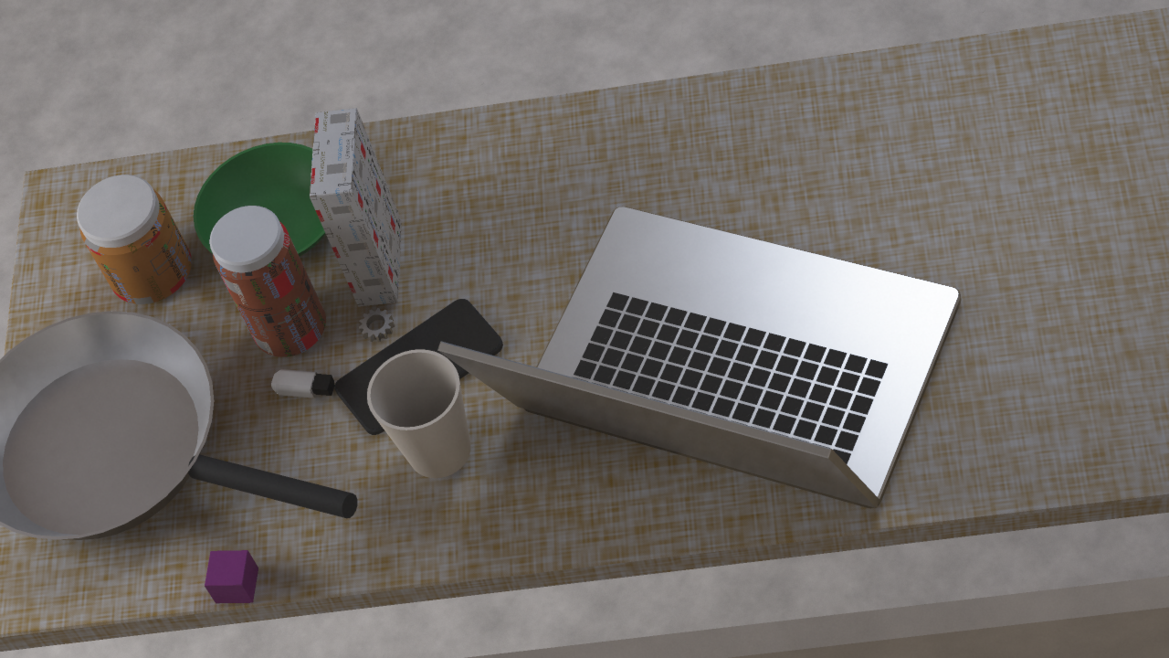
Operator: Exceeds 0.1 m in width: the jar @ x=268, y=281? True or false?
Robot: false
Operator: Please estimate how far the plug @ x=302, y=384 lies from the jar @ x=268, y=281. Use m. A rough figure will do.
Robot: 0.1
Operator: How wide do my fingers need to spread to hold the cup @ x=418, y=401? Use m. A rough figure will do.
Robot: 0.1
